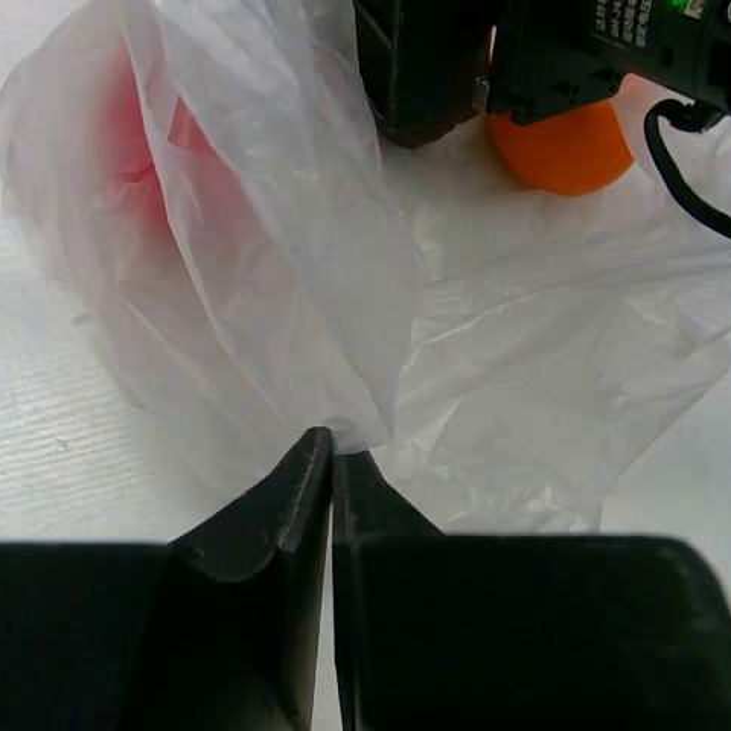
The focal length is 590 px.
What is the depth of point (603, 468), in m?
0.283
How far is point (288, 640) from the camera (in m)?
0.061
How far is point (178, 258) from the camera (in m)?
0.223
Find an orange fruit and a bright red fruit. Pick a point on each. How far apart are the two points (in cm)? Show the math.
Orange fruit: pixel (564, 150), depth ~ 27.6 cm
Bright red fruit: pixel (142, 137), depth ~ 21.3 cm
Gap in the image plane ~ 17.6 cm
Depth gap = 27.6 - 21.3 = 6.3 cm
Total distance = sqrt(gap in the image plane**2 + depth gap**2) = sqrt(17.6**2 + 6.3**2) = 18.7 cm
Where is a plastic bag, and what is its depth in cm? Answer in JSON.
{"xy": [485, 351], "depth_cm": 27.0}
